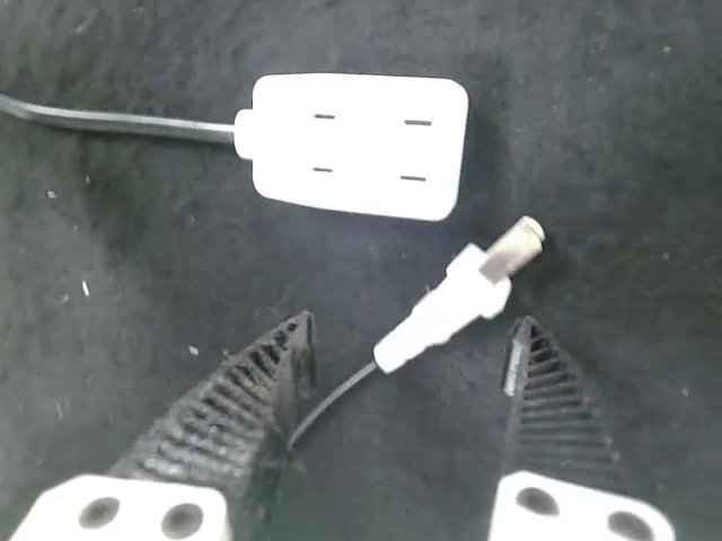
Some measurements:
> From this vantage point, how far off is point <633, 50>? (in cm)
About 11.4 cm from the camera.
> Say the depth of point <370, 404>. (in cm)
Maybe 15.0 cm.
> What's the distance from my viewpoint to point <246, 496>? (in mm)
81 mm.
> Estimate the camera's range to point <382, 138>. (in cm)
11.5 cm, roughly.
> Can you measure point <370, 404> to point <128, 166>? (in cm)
About 10.1 cm.
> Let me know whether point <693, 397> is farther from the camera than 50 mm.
Yes.
